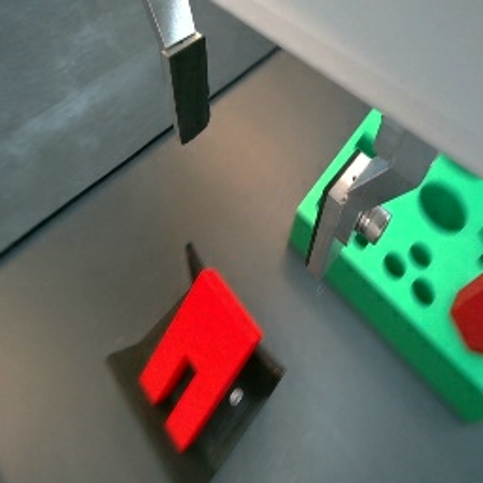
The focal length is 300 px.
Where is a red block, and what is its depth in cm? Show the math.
Location: (212, 333)
Opposite edges: (162, 337), (232, 383)
Apparent size = √((232 - 162)² + (383 - 337)²) = 84 px
Real size ≈ 6.9 cm
Distance = focal length · real size / apparent size = 300 · 6.9 / 84 = 24.6 cm
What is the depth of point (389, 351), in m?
0.32
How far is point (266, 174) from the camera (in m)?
0.40
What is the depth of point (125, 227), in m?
0.36
